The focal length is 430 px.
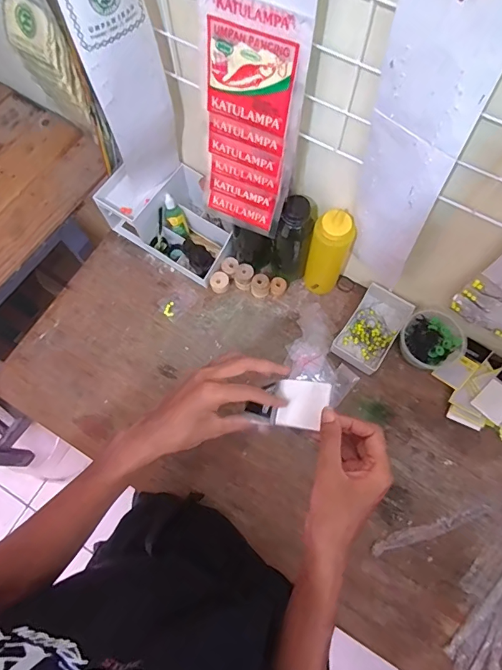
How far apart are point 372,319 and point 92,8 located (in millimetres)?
573

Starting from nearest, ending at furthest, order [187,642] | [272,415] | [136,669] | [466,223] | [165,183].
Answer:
[136,669], [187,642], [272,415], [466,223], [165,183]

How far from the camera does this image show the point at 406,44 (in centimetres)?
36.1

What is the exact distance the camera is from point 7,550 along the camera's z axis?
40.1 cm

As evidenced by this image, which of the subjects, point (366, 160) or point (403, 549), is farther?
point (403, 549)

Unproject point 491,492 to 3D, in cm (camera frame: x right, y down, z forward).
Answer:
(36.9, 24.1, 65.2)

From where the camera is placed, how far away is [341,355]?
724mm

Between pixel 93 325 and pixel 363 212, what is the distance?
0.49 meters

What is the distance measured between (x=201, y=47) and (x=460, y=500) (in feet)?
2.30

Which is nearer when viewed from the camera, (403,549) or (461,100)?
(461,100)

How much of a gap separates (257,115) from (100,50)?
18.6 cm

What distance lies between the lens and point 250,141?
0.51 meters

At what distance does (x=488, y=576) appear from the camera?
24.18 inches

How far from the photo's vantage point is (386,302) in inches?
29.42

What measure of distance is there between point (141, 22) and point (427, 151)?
1.127 feet

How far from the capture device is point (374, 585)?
621 mm

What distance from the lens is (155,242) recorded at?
0.79 meters

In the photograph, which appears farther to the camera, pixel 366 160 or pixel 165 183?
pixel 165 183

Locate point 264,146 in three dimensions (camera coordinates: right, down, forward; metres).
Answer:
(0.016, -0.227, 0.512)

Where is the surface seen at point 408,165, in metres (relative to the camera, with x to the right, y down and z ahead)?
(0.168, -0.181, 0.454)

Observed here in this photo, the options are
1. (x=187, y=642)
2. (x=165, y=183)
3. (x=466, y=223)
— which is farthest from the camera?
(x=165, y=183)

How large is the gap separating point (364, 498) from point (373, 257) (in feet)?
1.22

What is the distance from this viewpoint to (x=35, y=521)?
0.42 meters
